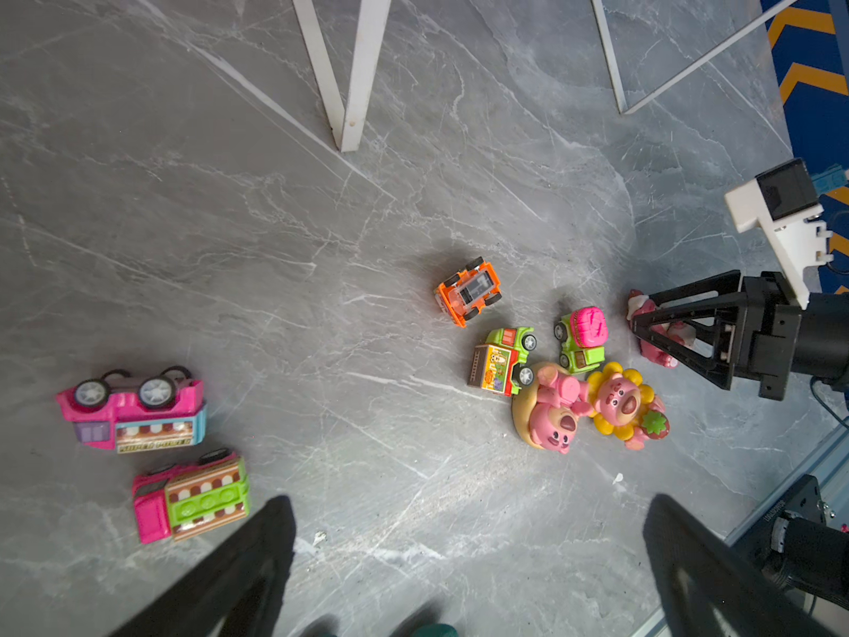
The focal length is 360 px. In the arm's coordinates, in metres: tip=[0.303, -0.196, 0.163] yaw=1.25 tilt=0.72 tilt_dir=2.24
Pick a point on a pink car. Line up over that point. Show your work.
Pink car: pixel (129, 414)
Spot straight below the gripper: (365, 425)
Error right in the picture ≈ -0.109 m
Error up in the picture ≈ 0.017 m
Picture right, in the arm's axes = (cos(yaw), sin(yaw)) = (cos(1.25), sin(1.25)) = (0.315, 0.949)
Picture up, in the arm's axes = (-sin(yaw), cos(yaw)) = (-0.949, 0.315)
Move = error right × picture right + error up × picture up = -0.109 × (0.315, 0.949) + 0.017 × (-0.949, 0.315) = (-0.050, -0.098) m
New position = tip + move = (0.303, -0.196) + (-0.050, -0.098) = (0.253, -0.294) m
Distance to move = √((-0.050)² + (-0.098)²) = 0.110 m
Lined up already (within 0.02 m)? 0.110 ≥ 0.02, so no
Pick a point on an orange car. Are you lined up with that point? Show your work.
Orange car: pixel (469, 290)
Spot straight below the gripper: (365, 425)
Error right in the picture ≈ 0.058 m
Error up in the picture ≈ 0.082 m
Picture right, in the arm's axes = (cos(yaw), sin(yaw)) = (cos(1.25), sin(1.25)) = (0.315, 0.949)
Picture up, in the arm's axes = (-sin(yaw), cos(yaw)) = (-0.949, 0.315)
Move = error right × picture right + error up × picture up = 0.058 × (0.315, 0.949) + 0.082 × (-0.949, 0.315) = (-0.060, 0.081) m
New position = tip + move = (0.303, -0.196) + (-0.060, 0.081) = (0.243, -0.115) m
Distance to move = √((-0.060)² + 0.081²) = 0.101 m
Lined up (within 0.02 m)? 0.101 ≥ 0.02, so no
